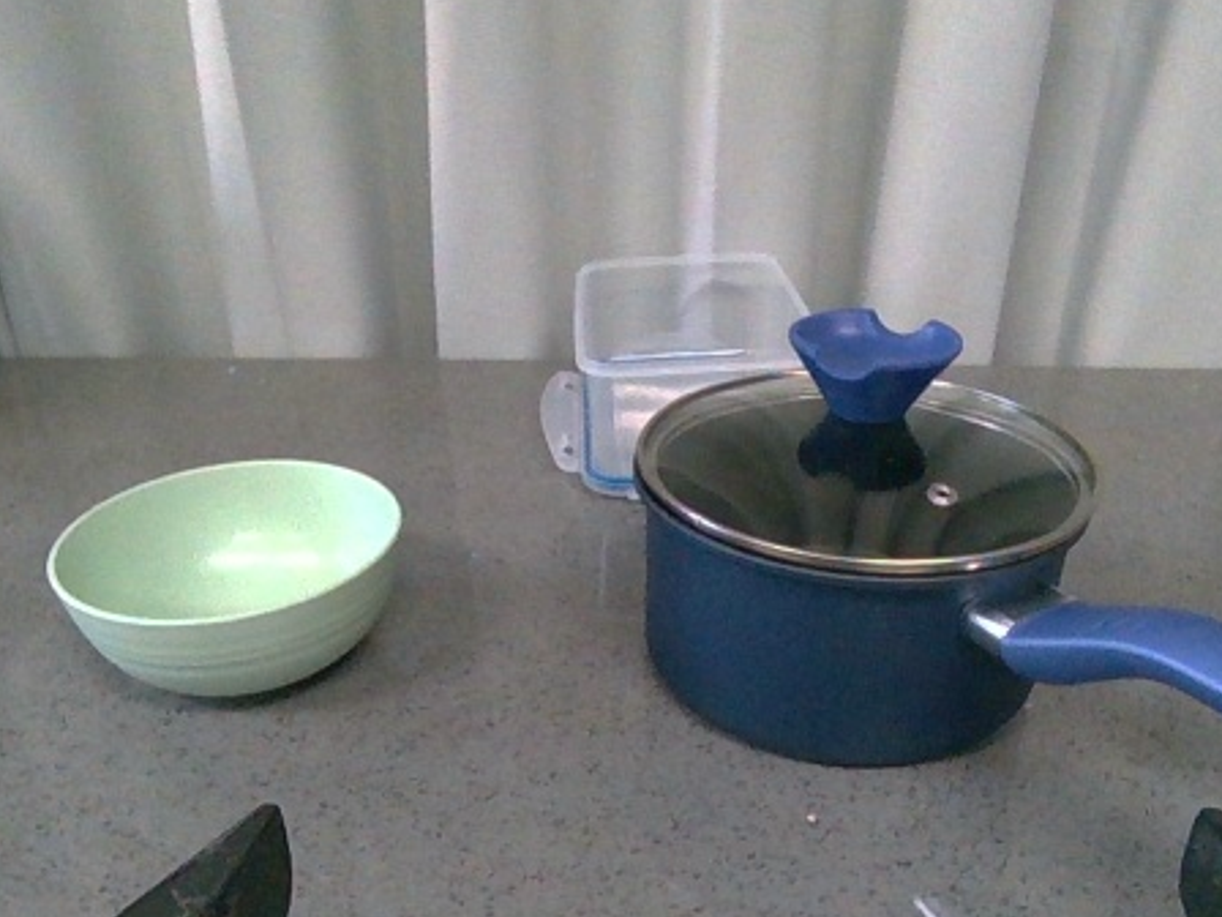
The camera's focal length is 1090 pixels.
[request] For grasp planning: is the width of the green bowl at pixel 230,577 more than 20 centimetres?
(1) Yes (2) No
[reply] 2
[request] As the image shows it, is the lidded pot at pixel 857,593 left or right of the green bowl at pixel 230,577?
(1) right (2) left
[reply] 1
